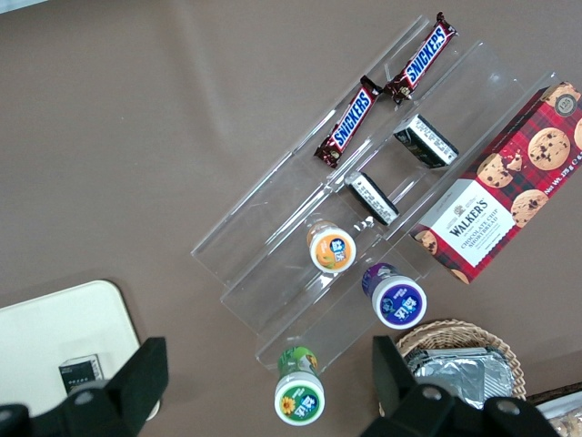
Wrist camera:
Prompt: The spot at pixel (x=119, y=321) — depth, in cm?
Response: The depth is 57.3 cm.

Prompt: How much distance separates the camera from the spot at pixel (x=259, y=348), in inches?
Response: Roughly 22.6 in from the viewpoint.

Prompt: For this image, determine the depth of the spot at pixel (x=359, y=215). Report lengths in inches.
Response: It's roughly 22.0 in from the lens.

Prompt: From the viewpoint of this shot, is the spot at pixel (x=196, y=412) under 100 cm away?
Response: Yep

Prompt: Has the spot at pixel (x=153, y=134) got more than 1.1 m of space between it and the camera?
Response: Nope

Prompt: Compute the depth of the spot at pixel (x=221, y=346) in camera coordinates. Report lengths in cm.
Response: The spot at pixel (x=221, y=346) sits about 58.5 cm away.

